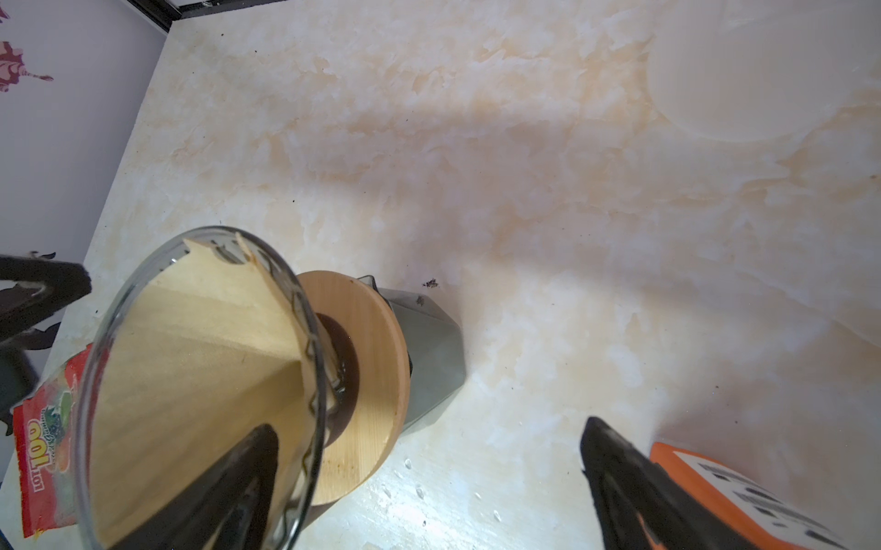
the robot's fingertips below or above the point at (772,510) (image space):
above
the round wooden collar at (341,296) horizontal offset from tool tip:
left 0.041 metres
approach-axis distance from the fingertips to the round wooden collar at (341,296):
0.067 metres
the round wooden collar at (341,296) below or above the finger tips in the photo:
above
